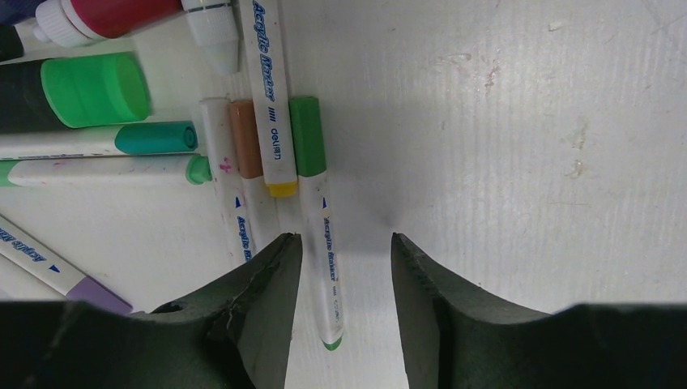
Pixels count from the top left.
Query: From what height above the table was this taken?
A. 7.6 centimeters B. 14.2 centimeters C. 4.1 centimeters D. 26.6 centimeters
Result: B
